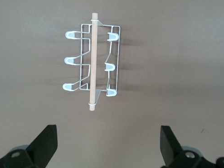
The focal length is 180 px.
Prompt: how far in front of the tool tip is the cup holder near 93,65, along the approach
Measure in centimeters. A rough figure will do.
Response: 29 cm.

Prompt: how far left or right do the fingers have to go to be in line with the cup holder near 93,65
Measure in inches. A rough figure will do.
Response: It's 2 in to the left.

